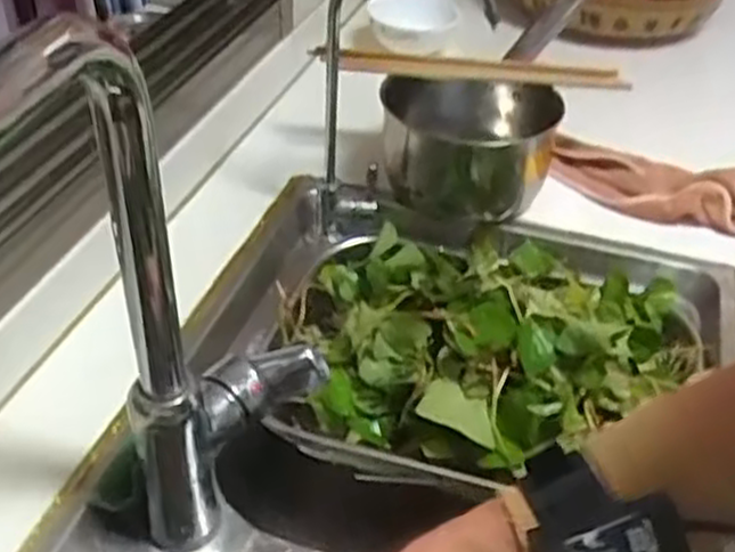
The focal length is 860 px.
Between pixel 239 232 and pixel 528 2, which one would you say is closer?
pixel 239 232

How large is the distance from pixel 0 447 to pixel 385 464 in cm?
24.9

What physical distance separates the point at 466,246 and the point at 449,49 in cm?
37.0

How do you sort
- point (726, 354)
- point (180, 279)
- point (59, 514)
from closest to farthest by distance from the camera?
point (59, 514)
point (726, 354)
point (180, 279)

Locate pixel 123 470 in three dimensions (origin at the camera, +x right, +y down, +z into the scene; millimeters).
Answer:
(-152, 121, 545)

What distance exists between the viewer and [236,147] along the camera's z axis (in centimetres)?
84.1

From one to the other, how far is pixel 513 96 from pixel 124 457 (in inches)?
19.18

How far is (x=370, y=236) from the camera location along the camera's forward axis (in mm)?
775

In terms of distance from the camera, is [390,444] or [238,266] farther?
[238,266]

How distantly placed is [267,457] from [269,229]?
0.666 ft

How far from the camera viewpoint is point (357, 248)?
0.771 m

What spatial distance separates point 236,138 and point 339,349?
301 millimetres

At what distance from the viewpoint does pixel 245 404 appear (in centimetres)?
52.3

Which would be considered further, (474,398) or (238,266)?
(238,266)

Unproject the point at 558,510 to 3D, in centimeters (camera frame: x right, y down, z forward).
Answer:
(9.2, 11.3, 40.9)

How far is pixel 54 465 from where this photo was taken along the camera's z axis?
0.565 m

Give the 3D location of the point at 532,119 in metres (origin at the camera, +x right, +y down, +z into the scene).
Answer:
(0.153, -0.145, 0.786)

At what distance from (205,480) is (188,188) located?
0.358 m

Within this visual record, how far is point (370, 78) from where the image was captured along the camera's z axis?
0.796 m

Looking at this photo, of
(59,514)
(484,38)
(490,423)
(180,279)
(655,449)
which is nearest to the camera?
(655,449)

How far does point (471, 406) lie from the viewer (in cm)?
59.0

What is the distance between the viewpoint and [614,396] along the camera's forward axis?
60.7 cm

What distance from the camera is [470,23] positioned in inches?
41.74
